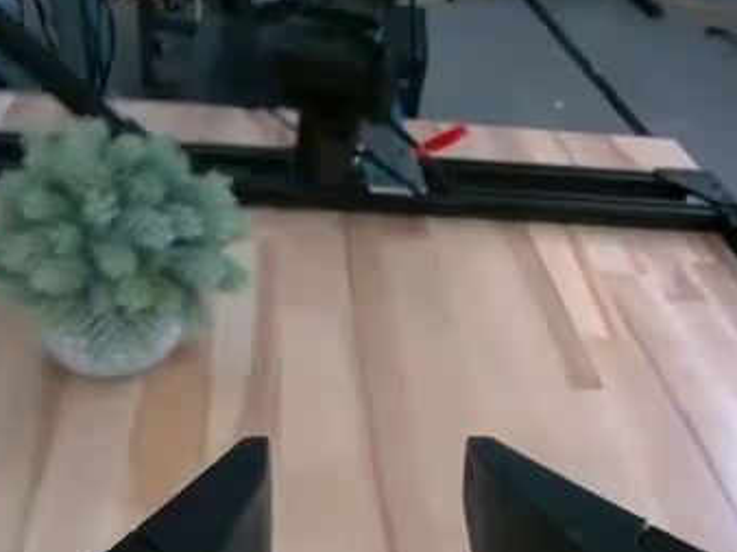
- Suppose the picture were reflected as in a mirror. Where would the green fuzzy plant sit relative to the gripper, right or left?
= right
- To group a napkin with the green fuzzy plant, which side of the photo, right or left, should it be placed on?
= left
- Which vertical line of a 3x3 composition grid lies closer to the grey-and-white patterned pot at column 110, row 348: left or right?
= left
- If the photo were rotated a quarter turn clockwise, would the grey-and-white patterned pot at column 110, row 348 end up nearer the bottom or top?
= top
